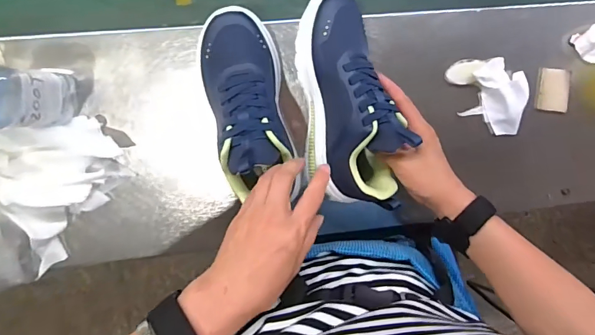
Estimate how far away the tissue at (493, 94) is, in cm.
52.5
